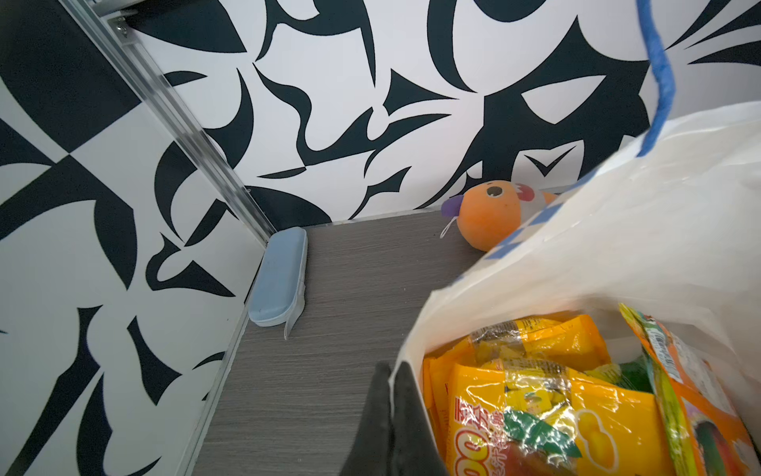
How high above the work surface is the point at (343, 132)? Its height is 0.165 m.
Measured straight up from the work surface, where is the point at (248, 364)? It's 0.000 m up.
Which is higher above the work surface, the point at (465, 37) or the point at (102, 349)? It's the point at (465, 37).
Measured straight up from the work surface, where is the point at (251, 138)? It's 0.190 m up.
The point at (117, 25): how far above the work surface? Its height is 0.369 m.
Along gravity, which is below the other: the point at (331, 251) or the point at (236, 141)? It's the point at (331, 251).
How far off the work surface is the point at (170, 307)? Its height is 0.081 m.
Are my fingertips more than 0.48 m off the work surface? No.
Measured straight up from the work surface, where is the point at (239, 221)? Its height is 0.054 m.
